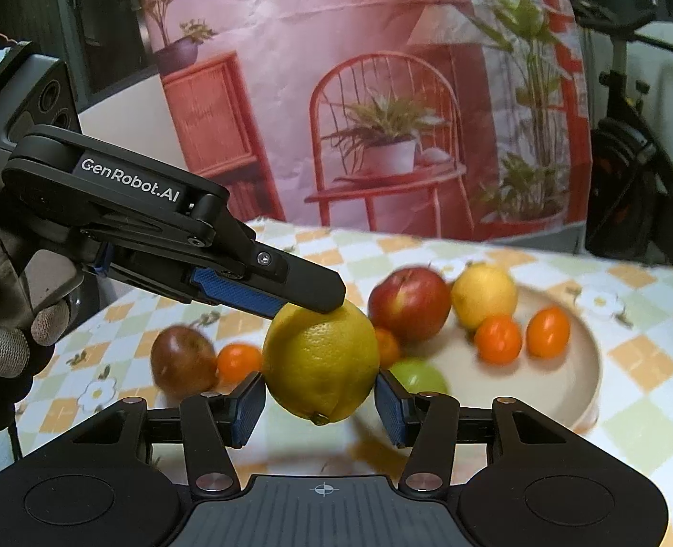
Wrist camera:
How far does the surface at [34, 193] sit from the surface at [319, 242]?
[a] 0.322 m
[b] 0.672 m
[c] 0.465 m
c

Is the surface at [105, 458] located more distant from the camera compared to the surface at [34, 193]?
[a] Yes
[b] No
b

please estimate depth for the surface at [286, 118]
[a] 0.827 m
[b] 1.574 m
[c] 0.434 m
a

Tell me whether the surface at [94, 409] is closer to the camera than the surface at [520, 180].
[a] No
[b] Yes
b

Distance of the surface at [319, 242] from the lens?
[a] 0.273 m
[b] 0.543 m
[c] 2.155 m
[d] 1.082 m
b

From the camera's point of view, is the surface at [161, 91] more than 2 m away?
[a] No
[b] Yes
a

